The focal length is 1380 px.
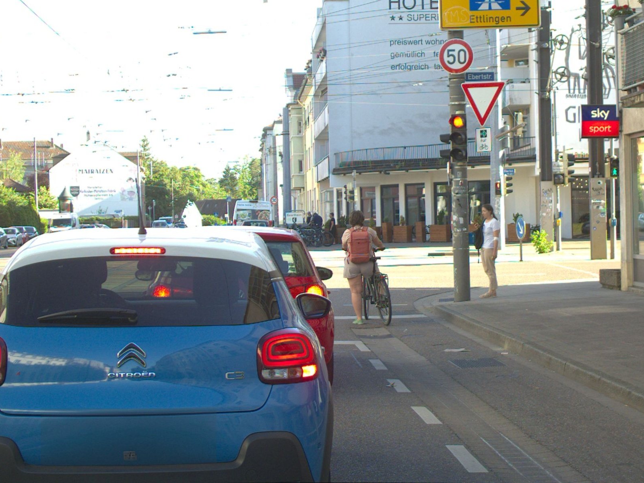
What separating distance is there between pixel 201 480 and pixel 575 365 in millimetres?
7947

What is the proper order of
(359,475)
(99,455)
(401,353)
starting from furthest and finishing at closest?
(401,353)
(359,475)
(99,455)

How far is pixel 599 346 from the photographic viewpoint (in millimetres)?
14553

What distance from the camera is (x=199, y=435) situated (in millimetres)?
5490

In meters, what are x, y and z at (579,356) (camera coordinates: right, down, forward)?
(2.57, 1.13, 13.74)

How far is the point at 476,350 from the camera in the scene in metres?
16.0

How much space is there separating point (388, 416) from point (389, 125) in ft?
208

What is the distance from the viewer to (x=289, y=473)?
5569 millimetres

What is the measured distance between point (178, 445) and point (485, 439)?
463 centimetres

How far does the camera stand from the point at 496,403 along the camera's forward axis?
11.6 meters

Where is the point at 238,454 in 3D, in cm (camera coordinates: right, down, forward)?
(-34, 85, 558)

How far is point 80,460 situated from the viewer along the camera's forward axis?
5527 millimetres

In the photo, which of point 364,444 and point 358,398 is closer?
point 364,444

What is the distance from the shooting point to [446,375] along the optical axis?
45.3ft

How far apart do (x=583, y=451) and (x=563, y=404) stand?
85.2 inches

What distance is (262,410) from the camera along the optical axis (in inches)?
221

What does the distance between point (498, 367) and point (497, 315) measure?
5.27m

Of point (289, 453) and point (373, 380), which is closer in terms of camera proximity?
point (289, 453)

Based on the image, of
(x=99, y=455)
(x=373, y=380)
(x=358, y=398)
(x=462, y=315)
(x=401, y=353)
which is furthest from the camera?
(x=462, y=315)

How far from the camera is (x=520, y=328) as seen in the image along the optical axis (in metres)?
17.1

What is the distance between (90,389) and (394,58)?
6921 cm

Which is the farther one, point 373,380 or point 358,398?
point 373,380

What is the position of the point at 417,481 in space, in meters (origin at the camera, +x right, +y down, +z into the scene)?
(0.57, 1.42, 8.20)
